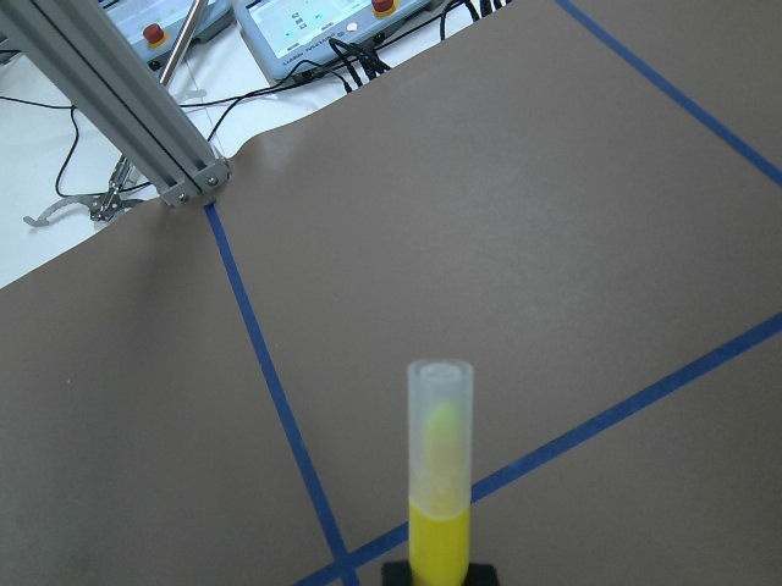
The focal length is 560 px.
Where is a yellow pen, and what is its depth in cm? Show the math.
Position in the image: (438, 383)
Opposite edges: (409, 473), (469, 473)
Size in pixels = 469 - 409 = 60 px
Real size: about 1.6 cm
Distance from the camera = focal length * real size / size in pixels = 560 * 1.6 / 60 = 14.9 cm
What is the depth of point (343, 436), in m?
0.399
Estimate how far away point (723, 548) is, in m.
0.308
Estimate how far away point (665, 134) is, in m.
0.446
